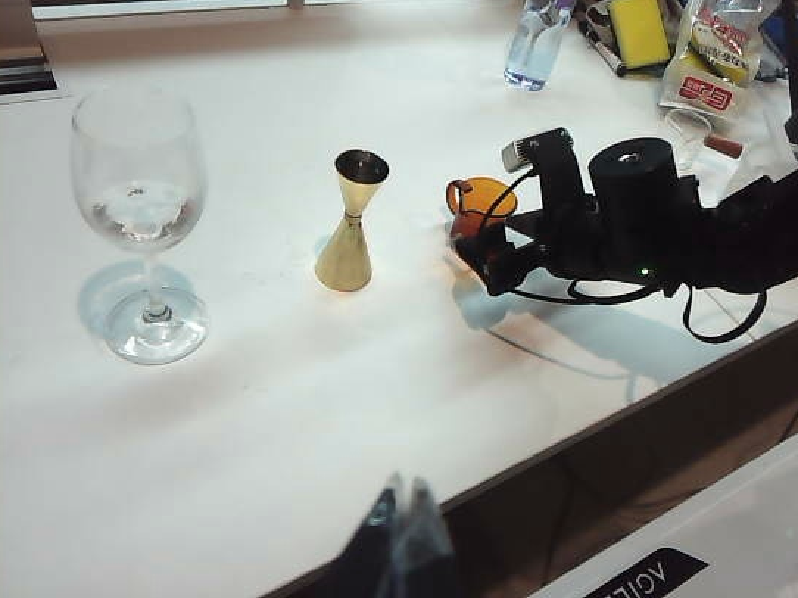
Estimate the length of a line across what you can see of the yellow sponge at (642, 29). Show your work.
True span ≈ 7.2 cm
Endpoints: (615, 36), (661, 25)
Apparent span = √((661 − 615)² + (36 − 25)²) = 47 px
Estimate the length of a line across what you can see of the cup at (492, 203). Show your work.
True span ≈ 6.4 cm
Endpoints: (450, 210), (515, 200)
Apparent span = √((515 − 450)² + (210 − 200)²) = 66 px
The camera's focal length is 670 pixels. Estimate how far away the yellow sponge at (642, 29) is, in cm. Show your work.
Distance from the camera = focal length × true span ÷ apparent span = 670 × 7.2 ÷ 47 = 102.6 cm
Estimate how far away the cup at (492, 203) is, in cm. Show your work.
Distance from the camera = focal length × true span ÷ apparent span = 670 × 6.4 ÷ 66 = 65.0 cm
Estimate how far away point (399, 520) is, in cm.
46.8
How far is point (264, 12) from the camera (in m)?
0.908
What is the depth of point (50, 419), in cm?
46.3
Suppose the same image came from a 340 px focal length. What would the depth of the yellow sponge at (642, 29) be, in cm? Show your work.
Distance from the camera = focal length × true span ÷ apparent span = 340 × 7.2 ÷ 47 = 52.1 cm
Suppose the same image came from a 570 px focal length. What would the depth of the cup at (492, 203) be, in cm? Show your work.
Distance from the camera = focal length × true span ÷ apparent span = 570 × 6.4 ÷ 66 = 55.3 cm
